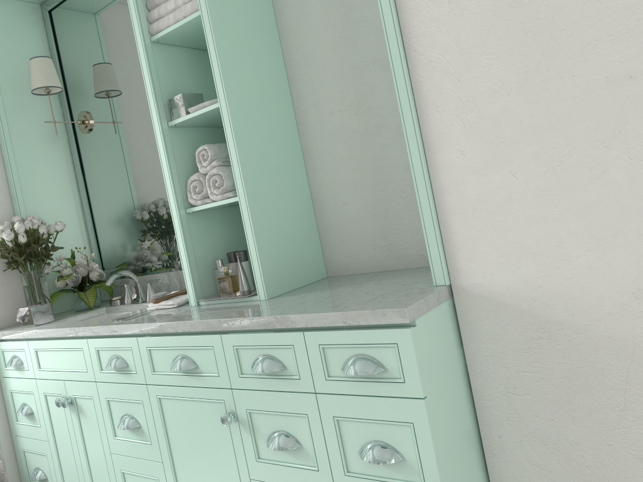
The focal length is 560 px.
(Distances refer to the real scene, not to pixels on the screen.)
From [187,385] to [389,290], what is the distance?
939 mm

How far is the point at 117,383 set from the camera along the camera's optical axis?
256cm

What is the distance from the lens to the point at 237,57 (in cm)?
240

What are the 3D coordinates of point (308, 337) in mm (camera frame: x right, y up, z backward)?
(-43, -398, -1848)

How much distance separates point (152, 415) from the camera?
2.43 meters

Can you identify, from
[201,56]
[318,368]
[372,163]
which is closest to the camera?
[318,368]

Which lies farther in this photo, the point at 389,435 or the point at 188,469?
the point at 188,469

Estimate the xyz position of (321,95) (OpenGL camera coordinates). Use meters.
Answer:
(0.00, 0.56, -2.56)

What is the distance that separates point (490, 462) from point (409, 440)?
1.23ft

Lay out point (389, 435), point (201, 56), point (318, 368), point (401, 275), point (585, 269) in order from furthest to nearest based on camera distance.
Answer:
point (201, 56), point (401, 275), point (318, 368), point (389, 435), point (585, 269)

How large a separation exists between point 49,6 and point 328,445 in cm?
340

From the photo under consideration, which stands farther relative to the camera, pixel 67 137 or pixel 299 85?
pixel 67 137

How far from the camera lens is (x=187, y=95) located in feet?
8.39

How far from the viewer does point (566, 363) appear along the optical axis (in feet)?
5.47

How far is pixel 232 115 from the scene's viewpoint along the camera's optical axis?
2.32 meters

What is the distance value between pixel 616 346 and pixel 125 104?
9.63ft

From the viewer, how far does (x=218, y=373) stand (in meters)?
2.14

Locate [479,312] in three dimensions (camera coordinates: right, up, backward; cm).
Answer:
(51, -31, -181)

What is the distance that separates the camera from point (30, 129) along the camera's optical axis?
3.61m

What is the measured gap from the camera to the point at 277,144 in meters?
2.53

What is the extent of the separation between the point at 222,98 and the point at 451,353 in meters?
1.36

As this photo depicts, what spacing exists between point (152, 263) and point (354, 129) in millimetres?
1664

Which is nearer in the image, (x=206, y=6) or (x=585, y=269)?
(x=585, y=269)
